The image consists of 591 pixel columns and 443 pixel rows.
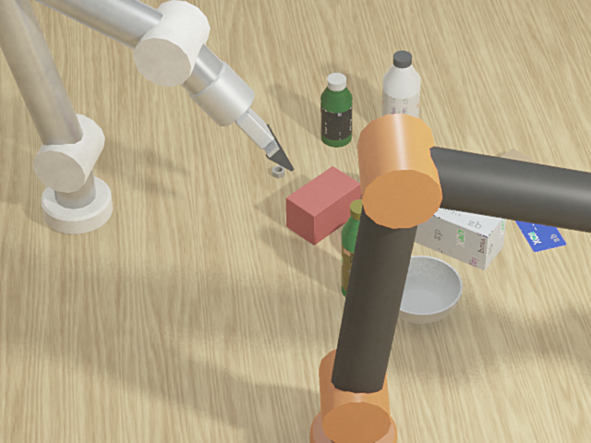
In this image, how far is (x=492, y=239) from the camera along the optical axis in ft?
7.601

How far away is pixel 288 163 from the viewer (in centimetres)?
222.4

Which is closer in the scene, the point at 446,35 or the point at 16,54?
the point at 16,54

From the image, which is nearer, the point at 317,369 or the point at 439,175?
the point at 439,175

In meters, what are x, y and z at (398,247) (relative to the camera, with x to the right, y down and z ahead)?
(0.118, 0.030, 1.804)

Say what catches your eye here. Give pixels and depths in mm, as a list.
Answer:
- box (321, 205): 2360 mm
- card (541, 236): 2391 mm

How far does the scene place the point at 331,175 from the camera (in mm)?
2408

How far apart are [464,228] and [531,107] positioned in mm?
396

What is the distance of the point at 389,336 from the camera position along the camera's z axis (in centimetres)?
191.6

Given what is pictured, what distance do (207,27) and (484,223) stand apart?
0.502 meters

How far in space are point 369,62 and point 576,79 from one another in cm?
35.3

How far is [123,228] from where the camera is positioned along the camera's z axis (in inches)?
95.27

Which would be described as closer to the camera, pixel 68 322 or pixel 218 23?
pixel 68 322

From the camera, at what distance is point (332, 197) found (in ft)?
7.786

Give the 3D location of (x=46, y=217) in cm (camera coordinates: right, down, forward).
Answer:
(-38.1, -0.6, 241.2)

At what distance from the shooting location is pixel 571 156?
8.291 feet

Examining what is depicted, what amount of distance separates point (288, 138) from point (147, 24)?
1.634ft

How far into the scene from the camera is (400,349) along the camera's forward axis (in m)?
2.229
